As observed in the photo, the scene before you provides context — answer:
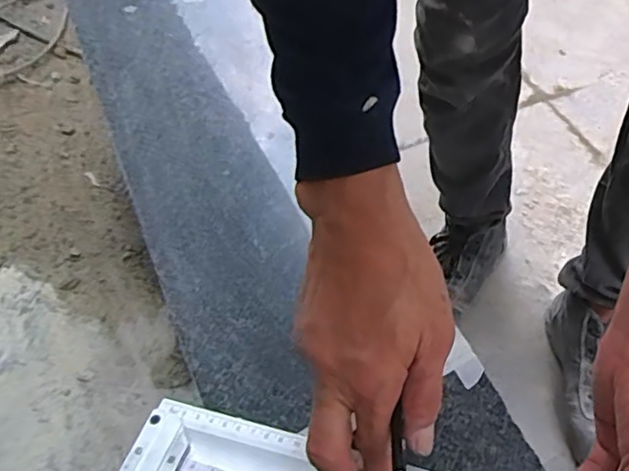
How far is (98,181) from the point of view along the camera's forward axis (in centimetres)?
141.5

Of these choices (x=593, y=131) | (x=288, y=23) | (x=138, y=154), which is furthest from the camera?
(x=593, y=131)

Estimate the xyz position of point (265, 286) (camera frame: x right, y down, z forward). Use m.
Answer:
(-0.032, 0.038, 0.482)

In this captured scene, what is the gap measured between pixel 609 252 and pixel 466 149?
0.705ft

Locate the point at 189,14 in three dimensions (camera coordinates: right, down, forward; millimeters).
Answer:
(-129, -246, 710)

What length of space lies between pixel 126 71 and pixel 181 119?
0.10 m

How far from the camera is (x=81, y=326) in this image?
120.6 cm

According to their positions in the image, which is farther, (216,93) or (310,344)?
(216,93)

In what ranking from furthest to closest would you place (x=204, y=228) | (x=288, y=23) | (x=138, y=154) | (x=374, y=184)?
(x=138, y=154) → (x=204, y=228) → (x=288, y=23) → (x=374, y=184)

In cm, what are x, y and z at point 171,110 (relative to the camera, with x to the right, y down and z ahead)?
(-12.7, -12.1, 61.9)

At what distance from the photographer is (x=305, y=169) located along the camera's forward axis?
0.34 m

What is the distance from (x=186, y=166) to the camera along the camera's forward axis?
0.57 m

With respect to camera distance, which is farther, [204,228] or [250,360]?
[204,228]

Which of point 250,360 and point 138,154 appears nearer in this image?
point 250,360

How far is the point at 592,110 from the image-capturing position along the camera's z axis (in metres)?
1.18

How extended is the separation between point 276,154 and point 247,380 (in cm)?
20.6

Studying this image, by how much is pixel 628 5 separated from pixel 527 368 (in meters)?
1.10

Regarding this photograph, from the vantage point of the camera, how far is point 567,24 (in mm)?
1346

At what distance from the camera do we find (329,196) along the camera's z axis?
1.050 ft

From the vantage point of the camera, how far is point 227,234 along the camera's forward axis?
0.52 metres

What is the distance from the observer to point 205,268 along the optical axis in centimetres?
50.5

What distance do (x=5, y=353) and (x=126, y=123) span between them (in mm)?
744

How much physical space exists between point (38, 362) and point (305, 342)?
3.157ft
